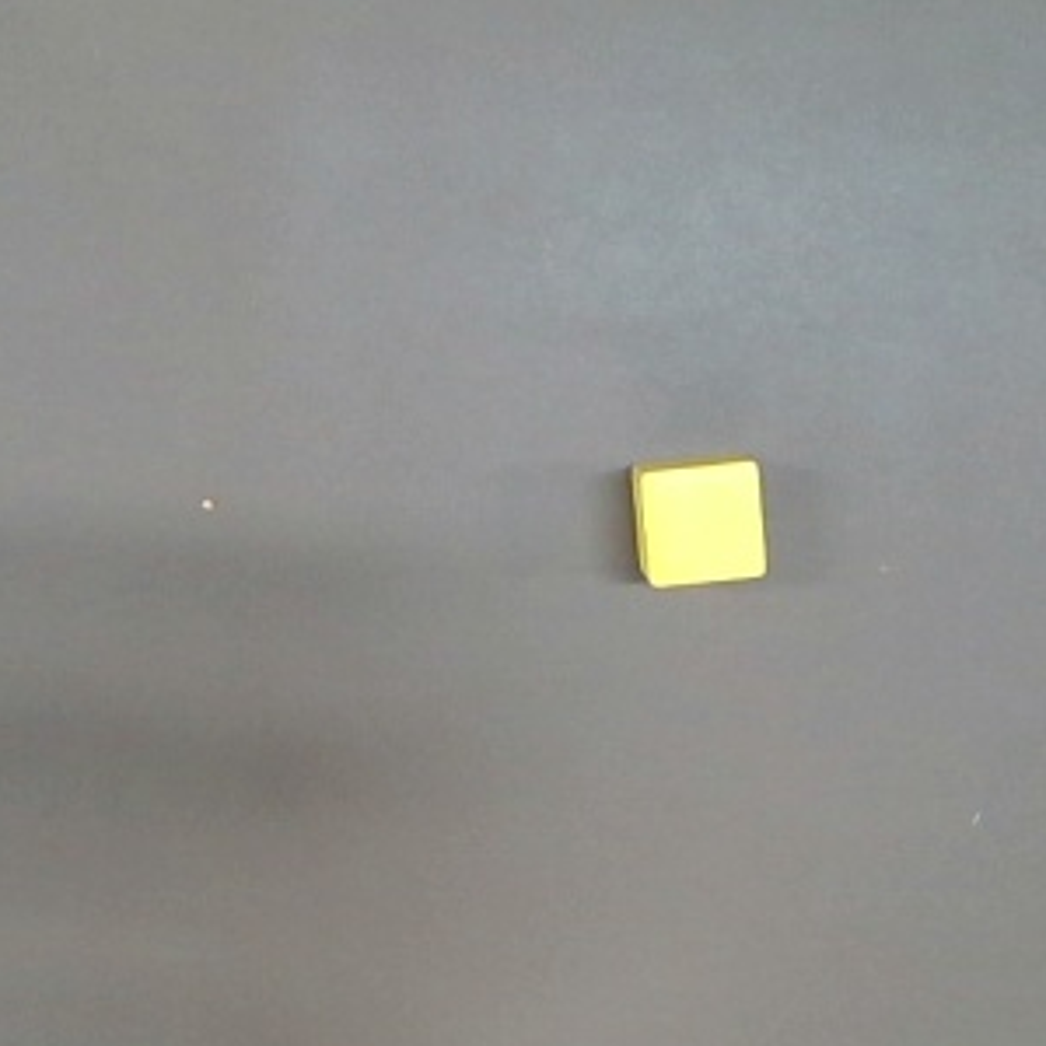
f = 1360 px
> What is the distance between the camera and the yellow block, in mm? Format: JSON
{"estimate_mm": 570}
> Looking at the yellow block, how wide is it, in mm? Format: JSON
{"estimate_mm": 51}
